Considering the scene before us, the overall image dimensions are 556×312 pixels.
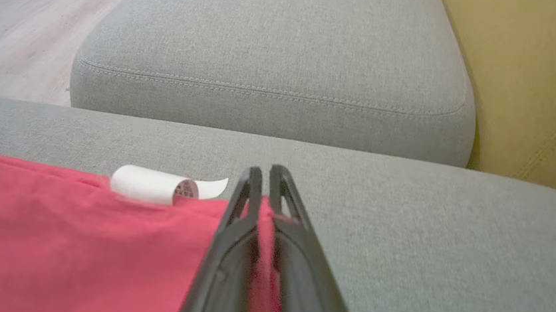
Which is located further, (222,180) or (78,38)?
(78,38)

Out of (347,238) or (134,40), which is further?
(134,40)

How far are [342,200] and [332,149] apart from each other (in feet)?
0.255

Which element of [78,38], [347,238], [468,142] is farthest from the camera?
[78,38]

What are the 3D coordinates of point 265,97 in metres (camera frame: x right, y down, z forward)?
(-0.016, -0.070, 0.390)

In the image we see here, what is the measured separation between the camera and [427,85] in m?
0.400

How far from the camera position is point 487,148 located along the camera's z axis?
41.9 centimetres

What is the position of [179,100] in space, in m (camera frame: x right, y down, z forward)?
(-0.124, -0.070, 0.403)

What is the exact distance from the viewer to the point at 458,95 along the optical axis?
1.332ft

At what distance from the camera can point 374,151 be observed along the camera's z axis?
1.300 ft

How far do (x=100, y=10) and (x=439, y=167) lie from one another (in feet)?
4.387

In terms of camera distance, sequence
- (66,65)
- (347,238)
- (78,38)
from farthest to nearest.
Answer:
(78,38)
(66,65)
(347,238)

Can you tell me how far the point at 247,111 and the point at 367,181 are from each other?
184 mm

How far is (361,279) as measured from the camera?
0.663 feet

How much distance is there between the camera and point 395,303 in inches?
7.68

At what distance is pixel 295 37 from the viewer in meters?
0.422

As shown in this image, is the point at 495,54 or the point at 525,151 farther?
the point at 495,54

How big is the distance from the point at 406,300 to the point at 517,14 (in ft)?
1.277

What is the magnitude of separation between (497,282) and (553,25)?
0.927ft

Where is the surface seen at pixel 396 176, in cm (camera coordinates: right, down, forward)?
(10.0, 1.7, 28.3)

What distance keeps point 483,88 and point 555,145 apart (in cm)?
12.4

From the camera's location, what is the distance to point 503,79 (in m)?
0.404

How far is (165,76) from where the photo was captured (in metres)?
0.399
